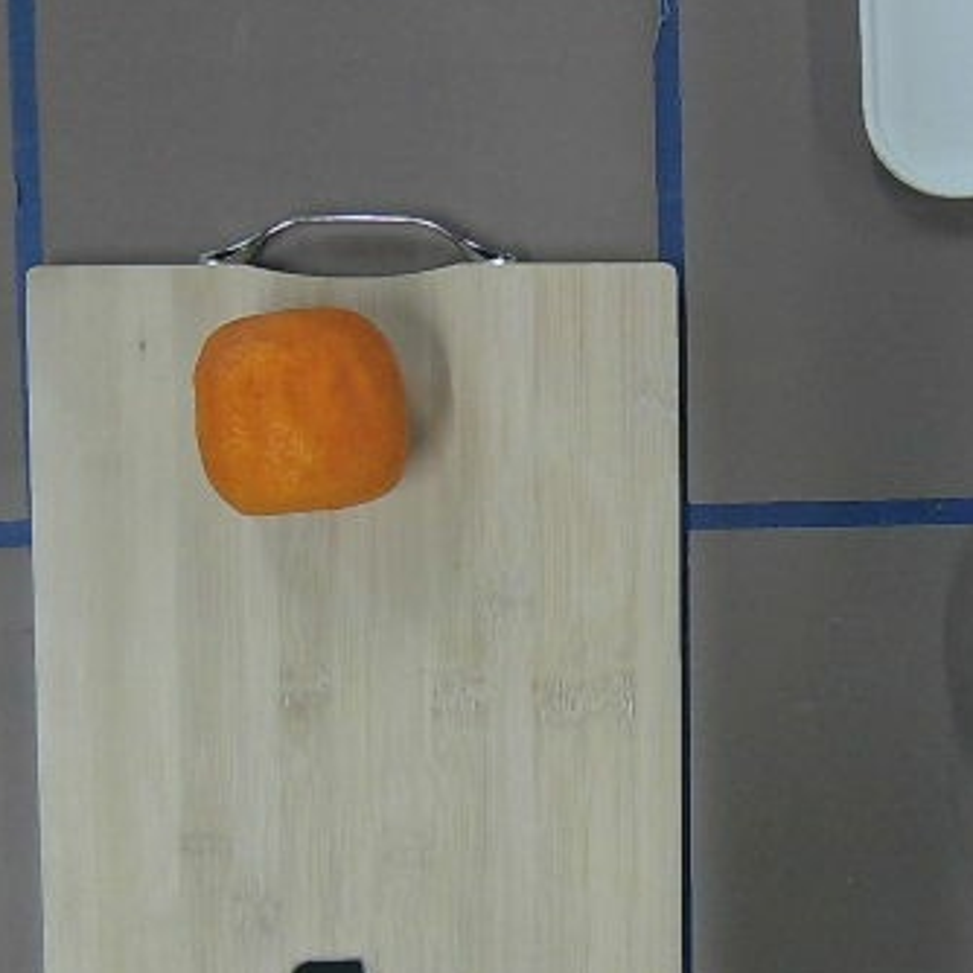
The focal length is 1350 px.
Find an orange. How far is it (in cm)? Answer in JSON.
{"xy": [301, 412], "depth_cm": 43.2}
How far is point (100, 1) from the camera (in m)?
0.51
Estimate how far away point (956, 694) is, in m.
0.52
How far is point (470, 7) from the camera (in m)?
0.51
